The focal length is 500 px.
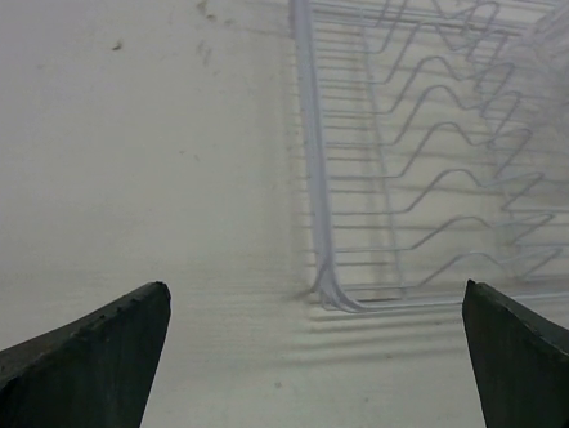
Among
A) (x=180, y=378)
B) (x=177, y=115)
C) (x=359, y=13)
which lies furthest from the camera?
(x=359, y=13)

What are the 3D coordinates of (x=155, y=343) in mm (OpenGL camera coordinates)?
(-36, -36, -142)

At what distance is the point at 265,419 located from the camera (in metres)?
0.341

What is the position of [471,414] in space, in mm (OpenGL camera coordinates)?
(143, -153, -364)

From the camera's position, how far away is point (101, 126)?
39.6cm

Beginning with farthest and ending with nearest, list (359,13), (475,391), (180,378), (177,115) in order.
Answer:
(359,13), (177,115), (475,391), (180,378)

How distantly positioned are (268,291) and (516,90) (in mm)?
323

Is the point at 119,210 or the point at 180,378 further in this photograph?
the point at 119,210

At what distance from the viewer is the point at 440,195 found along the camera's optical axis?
1.401 feet

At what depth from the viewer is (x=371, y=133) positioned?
1.430 ft

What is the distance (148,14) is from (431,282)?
1.064ft

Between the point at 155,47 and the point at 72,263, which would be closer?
the point at 72,263

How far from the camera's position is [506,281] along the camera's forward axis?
40.8 centimetres

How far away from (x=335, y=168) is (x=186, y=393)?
20.7 centimetres

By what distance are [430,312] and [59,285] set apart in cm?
27.0

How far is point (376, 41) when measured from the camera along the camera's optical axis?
473mm

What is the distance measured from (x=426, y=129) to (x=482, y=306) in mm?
347

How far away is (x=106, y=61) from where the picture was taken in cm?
41.7

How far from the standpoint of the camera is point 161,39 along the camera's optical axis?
1.419 ft

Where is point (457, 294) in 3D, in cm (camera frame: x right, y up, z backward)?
(14.2, -6.6, -39.7)

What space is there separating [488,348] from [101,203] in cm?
31.7

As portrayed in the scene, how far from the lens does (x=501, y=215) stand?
1.412 ft

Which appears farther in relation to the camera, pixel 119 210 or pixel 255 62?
pixel 255 62
